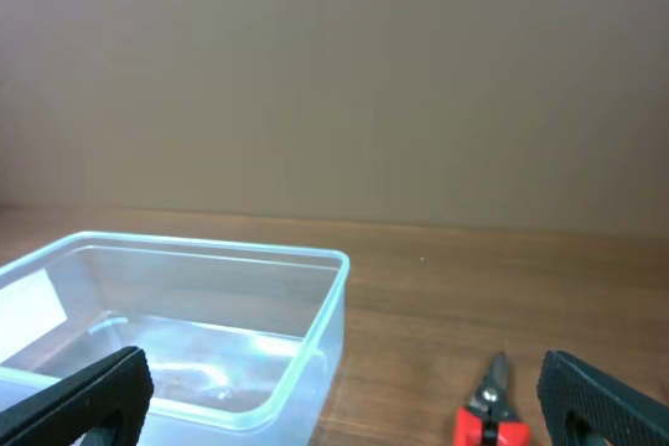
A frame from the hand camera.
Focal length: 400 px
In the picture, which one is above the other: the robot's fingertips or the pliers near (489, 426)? The robot's fingertips
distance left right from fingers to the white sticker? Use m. 0.309 m left
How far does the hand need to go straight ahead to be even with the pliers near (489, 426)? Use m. Approx. 0.127 m
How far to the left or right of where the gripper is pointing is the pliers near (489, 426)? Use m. 0.101 m right
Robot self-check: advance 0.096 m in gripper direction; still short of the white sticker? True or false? True
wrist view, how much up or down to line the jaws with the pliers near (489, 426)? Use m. 0.180 m down
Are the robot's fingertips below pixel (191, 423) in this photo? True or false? False
